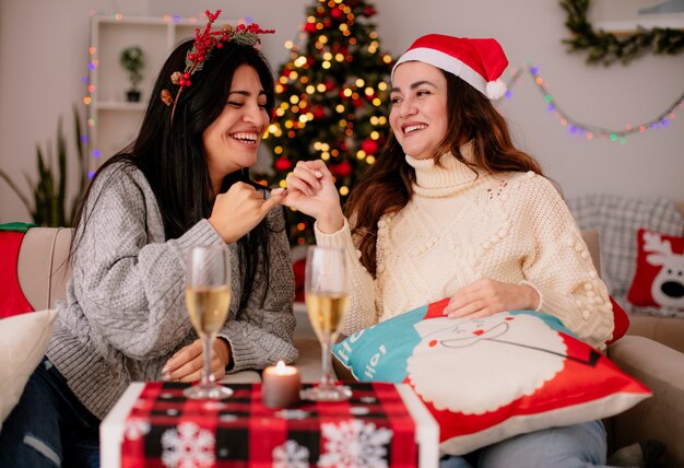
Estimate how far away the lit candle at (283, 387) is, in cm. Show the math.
Edges: (281, 360), (281, 408)
Actual size: about 6.5 cm
Size in pixels = 408 - 360 = 48 px
Focal length: about 780 px
Distance from the camera = focal length * actual size / size in pixels = 780 * 6.5 / 48 = 105.6 cm
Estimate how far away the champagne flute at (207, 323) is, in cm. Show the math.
Edges: (207, 245), (207, 399)
Actual size: about 21.3 cm
Size in pixels = 399 - 245 = 154 px
Distance from the camera = focal length * actual size / size in pixels = 780 * 21.3 / 154 = 107.9 cm
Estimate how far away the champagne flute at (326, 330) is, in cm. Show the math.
Edges: (325, 246), (325, 402)
Actual size: about 21.8 cm
Size in pixels = 402 - 246 = 156 px
Distance from the camera = focal length * actual size / size in pixels = 780 * 21.8 / 156 = 109.0 cm
